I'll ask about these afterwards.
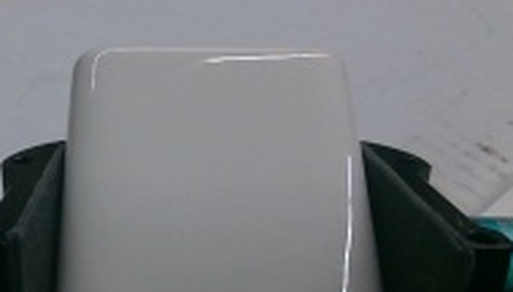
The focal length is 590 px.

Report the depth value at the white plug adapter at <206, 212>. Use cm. ~7.8 centimeters
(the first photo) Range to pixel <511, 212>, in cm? ~24.3 centimeters
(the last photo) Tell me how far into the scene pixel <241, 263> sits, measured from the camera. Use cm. ~7.6 centimeters
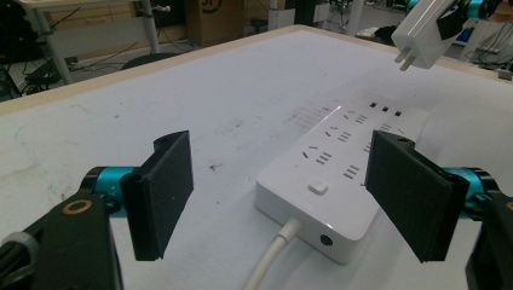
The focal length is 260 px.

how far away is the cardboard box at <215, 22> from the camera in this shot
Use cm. ~250.7 centimeters
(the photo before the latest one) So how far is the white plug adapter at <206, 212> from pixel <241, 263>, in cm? ~0.8 centimeters
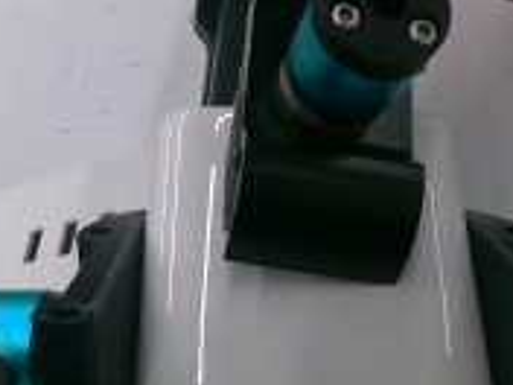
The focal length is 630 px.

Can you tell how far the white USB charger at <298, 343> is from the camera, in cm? ~7.4 centimeters
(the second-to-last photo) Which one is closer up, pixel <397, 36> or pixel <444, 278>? Pixel <444, 278>
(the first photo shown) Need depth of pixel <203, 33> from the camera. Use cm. ~36.2 centimeters
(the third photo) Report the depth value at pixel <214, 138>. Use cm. ~9.2 centimeters
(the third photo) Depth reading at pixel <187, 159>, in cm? ~9.0 centimeters
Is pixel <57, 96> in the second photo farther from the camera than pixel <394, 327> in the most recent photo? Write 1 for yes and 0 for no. 1
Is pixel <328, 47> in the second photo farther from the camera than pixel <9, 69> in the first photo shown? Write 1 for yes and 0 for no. 1
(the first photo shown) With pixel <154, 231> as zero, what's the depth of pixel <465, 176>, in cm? ~22.4 centimeters
